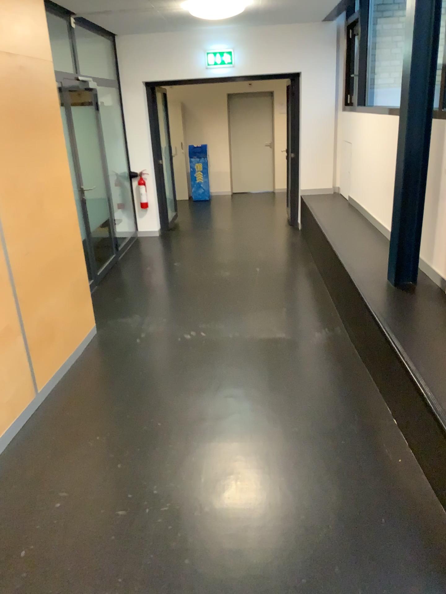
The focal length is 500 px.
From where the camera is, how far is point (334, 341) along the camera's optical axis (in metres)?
3.74

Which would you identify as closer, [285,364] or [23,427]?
[23,427]

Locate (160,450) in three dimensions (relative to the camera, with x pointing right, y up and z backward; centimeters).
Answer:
(-31, -80, -247)

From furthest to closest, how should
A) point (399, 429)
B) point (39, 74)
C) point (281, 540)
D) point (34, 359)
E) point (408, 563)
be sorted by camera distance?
point (39, 74) > point (34, 359) > point (399, 429) > point (281, 540) > point (408, 563)

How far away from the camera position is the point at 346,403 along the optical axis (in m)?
2.84

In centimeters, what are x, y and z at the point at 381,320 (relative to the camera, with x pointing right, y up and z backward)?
(93, -17, -288)

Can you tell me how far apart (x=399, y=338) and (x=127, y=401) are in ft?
5.27

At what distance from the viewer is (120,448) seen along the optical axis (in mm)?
2508

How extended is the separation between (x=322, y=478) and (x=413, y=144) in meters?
2.12

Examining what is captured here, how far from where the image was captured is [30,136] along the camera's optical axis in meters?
2.97

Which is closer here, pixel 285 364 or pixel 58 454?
pixel 58 454

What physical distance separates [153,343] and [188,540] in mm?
2052

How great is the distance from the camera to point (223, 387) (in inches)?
122

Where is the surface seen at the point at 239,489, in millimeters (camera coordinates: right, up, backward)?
(75, -867, -2154)

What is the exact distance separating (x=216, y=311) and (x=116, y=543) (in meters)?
2.69

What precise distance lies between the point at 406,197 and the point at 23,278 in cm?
244

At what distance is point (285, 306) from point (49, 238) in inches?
85.5

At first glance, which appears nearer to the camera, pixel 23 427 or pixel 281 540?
pixel 281 540

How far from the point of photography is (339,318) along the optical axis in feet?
13.5

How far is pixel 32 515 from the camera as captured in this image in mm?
2062

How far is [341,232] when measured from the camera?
4848mm

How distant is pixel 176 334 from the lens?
3.97 m

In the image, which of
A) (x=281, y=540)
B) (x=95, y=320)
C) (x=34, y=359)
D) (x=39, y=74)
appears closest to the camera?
(x=281, y=540)
